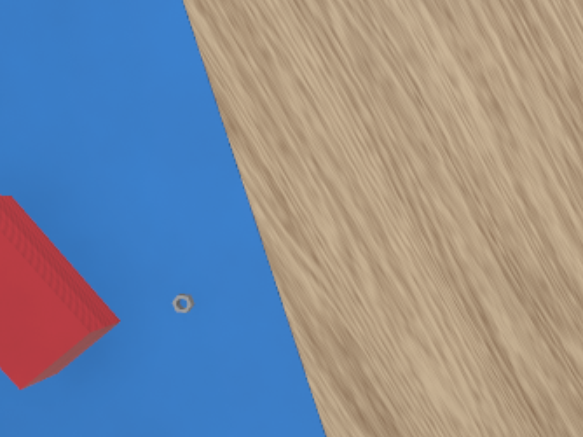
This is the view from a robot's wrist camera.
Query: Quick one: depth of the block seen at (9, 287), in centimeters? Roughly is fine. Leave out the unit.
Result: 32
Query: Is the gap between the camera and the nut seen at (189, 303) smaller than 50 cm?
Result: Yep
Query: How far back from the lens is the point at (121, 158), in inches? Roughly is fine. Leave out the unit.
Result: 13
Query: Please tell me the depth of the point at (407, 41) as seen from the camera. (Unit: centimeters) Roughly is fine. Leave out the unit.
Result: 31
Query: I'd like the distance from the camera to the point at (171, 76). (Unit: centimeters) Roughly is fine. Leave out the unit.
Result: 34
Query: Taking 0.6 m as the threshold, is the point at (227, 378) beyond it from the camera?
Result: Nope
